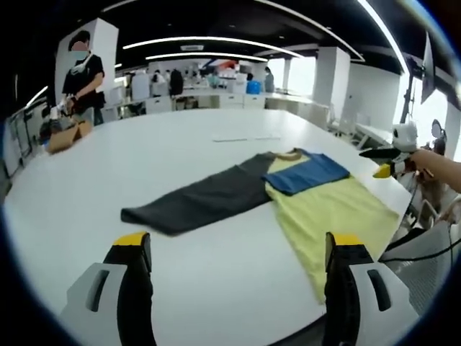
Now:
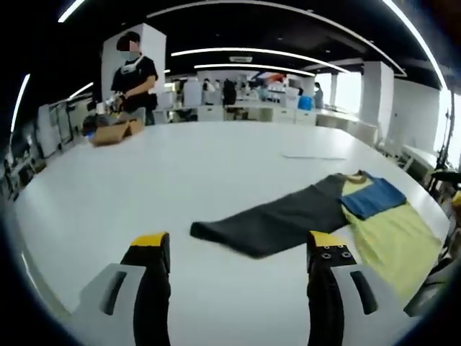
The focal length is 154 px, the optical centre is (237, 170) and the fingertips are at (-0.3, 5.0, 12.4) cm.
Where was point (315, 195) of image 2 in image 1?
[237, 175]
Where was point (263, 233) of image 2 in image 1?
[181, 214]
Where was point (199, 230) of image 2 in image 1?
[127, 215]
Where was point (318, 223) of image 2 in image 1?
[236, 202]
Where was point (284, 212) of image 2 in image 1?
[203, 193]
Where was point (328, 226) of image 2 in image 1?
[248, 204]
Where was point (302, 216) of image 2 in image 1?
[221, 196]
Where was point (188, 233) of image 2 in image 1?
[120, 218]
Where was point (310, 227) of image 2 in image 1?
[228, 206]
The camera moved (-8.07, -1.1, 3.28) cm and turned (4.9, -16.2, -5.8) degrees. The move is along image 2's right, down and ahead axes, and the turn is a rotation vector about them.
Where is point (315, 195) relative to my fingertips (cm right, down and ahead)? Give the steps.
In image 1: (237, 175)
Lens distortion: too large to triangulate
Estimated depth ≈ 32.1 cm
Right of the camera ≈ 18.1 cm
Down from the camera ≈ 5.9 cm
From the fingertips = (right, down, depth) - fingertips = (18.1, 5.9, 32.1) - (-0.3, 5.0, 12.4) = (18.4, 0.9, 19.7) cm
Between the fingers? no
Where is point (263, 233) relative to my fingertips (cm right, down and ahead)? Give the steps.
In image 1: (181, 214)
Lens distortion: too large to triangulate
Estimated depth ≈ 23.9 cm
Right of the camera ≈ 4.4 cm
Down from the camera ≈ 10.6 cm
From the fingertips = (right, down, depth) - fingertips = (4.4, 10.6, 23.9) - (-0.3, 5.0, 12.4) = (4.7, 5.6, 11.5) cm
Between the fingers? no
